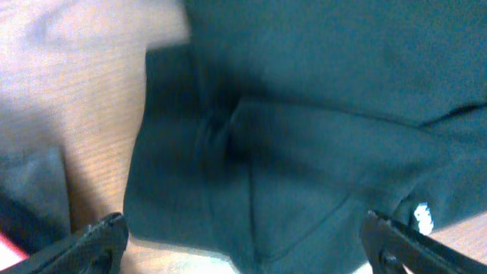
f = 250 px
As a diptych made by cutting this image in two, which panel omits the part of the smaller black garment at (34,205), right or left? right
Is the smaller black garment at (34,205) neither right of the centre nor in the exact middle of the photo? yes
